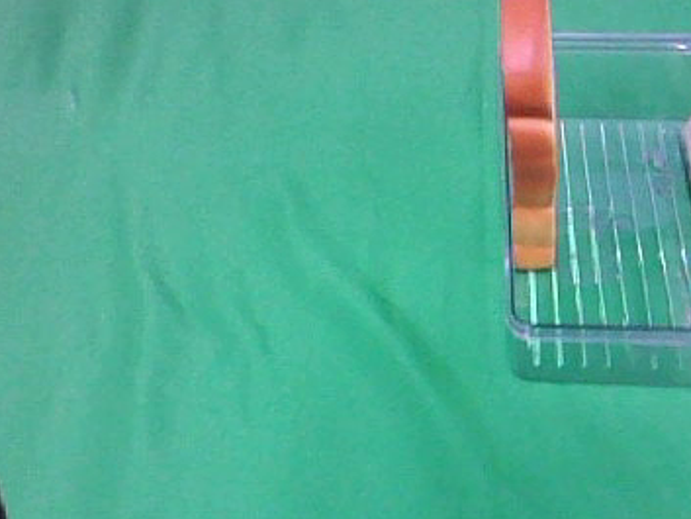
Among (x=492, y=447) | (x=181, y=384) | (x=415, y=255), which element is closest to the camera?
(x=492, y=447)

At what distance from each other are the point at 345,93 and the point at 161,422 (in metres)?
0.228

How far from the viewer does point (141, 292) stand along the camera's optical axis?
18.92 inches

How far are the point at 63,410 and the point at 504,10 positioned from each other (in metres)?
0.263

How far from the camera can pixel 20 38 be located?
603mm

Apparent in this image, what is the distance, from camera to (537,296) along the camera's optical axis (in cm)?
47.0

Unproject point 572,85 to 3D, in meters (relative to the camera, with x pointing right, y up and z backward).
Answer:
(0.129, 0.099, -0.546)

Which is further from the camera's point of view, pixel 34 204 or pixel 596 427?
pixel 34 204

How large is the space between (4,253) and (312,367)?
0.562 ft

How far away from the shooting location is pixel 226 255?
1.618ft

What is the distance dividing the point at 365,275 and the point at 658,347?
14.6 centimetres

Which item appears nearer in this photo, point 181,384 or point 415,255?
point 181,384

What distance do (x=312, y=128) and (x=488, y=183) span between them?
105mm

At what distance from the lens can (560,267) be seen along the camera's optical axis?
0.480 metres

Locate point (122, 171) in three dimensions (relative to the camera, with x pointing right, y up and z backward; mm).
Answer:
(-120, 47, -531)

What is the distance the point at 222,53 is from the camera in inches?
23.16

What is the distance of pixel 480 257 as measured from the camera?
486 millimetres

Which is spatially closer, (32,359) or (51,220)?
(32,359)

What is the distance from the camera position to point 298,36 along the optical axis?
596mm

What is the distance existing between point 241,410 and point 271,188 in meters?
0.134

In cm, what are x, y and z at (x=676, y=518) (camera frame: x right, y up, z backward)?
(13.9, -10.8, -39.8)

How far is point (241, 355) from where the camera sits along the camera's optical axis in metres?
0.456

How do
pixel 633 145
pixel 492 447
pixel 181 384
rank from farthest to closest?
pixel 633 145
pixel 181 384
pixel 492 447
